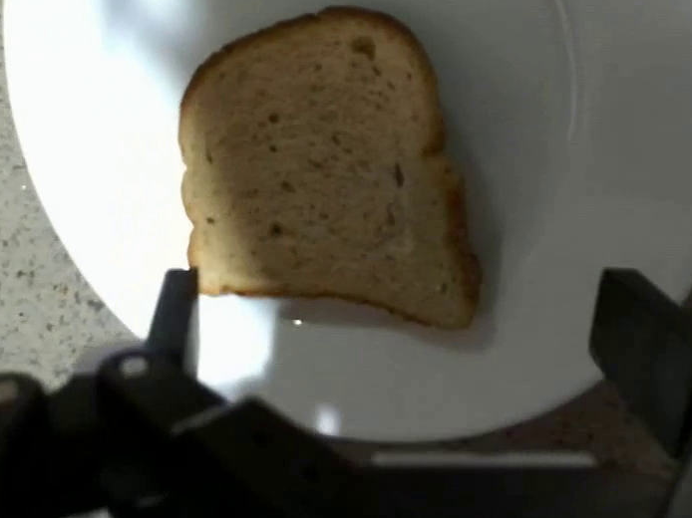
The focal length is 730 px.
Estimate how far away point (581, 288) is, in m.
0.199
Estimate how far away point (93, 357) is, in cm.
30.6
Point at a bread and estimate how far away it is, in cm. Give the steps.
Pixel: (319, 188)
Edge pixels: (308, 15), (337, 297)
Span in pixels = √((337 - 308)² + (297 - 15)²) = 283 px
Real span ≈ 8.0 cm
Depth = focal length × real span / span in pixels = 730 × 8.0 / 283 = 20.6 cm
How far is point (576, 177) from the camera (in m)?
0.193
